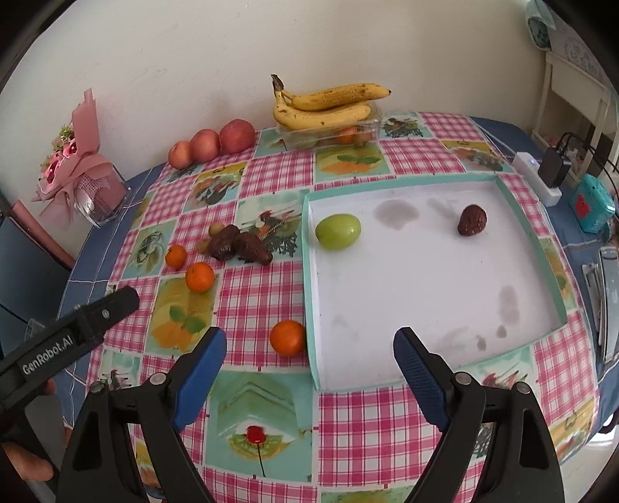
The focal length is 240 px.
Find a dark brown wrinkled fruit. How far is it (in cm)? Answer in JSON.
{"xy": [474, 219], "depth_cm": 22.3}
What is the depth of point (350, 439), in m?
0.170
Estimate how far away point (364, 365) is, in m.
0.204
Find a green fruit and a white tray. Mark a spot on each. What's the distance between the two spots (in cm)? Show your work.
Green fruit: at (338, 231), depth ≈ 24.5 cm
White tray: at (463, 292), depth ≈ 21.3 cm
Difference in the image plane ≈ 14.7 cm
Depth difference = 24.5 - 21.3 = 3.2 cm
Total distance = √(difference in the image plane² + depth difference²) = √(14.7² + 3.2²) = 15.0 cm
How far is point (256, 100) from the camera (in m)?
0.427
